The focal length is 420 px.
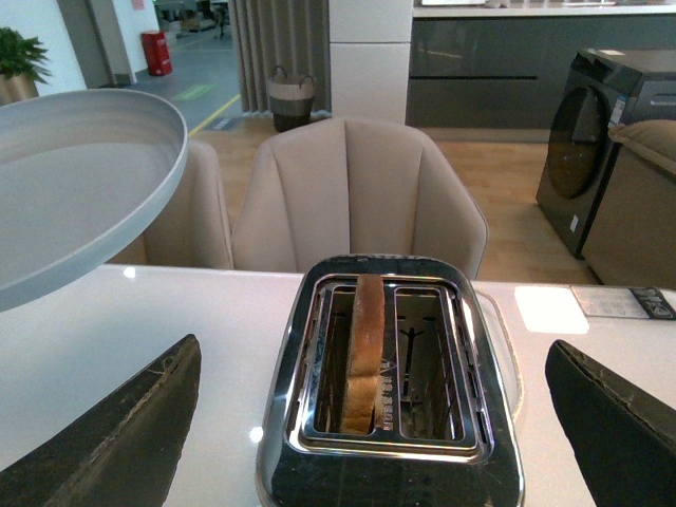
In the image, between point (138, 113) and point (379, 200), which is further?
point (379, 200)

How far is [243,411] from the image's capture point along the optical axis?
48.9 cm

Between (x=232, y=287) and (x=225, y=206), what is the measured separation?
0.576ft

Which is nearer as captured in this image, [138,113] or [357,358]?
[357,358]

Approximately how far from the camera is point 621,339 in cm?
58.0

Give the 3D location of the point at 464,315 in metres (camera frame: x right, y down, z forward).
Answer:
(0.101, 0.046, 0.336)

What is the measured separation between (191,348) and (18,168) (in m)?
0.29

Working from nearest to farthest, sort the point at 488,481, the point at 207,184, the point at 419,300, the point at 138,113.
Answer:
1. the point at 488,481
2. the point at 138,113
3. the point at 419,300
4. the point at 207,184

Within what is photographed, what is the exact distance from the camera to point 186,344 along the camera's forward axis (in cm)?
9.3

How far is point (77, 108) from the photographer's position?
0.994ft

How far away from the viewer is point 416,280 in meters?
0.37

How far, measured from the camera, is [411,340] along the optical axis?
395mm

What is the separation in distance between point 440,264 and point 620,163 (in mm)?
1790

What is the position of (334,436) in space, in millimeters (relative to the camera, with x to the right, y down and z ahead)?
(-2, 105, 245)

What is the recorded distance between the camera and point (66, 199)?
0.891 feet

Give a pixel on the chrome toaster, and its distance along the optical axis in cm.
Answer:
[391,465], 22.8 cm

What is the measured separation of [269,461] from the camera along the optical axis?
0.23 m

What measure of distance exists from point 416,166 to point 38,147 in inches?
26.99
